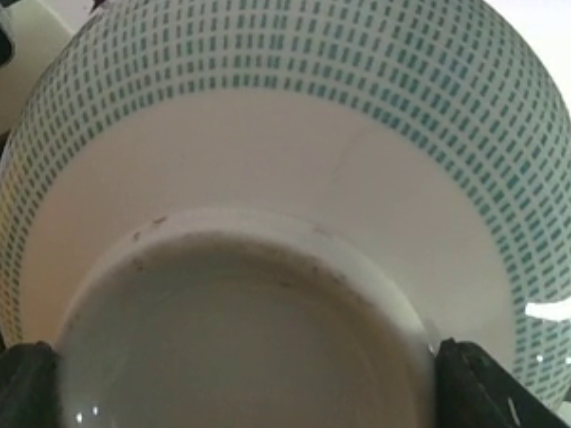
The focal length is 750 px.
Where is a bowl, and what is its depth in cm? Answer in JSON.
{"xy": [296, 171], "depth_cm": 8.8}
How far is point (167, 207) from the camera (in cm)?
9.1
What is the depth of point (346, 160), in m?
0.089
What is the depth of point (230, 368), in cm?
8.7
